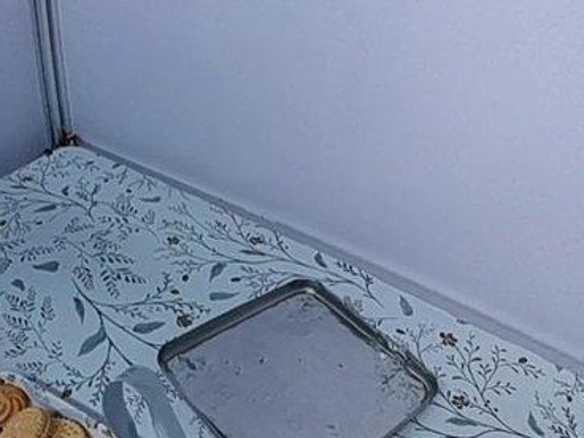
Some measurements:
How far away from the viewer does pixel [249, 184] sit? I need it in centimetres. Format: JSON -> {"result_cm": 65.9}
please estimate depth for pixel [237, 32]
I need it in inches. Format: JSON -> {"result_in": 22.4}
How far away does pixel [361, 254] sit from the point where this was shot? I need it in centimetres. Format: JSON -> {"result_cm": 61.3}
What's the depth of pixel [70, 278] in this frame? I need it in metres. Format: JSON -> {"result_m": 0.527}
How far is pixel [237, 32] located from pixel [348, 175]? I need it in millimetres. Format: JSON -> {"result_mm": 197}
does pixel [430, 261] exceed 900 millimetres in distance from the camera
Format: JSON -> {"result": false}
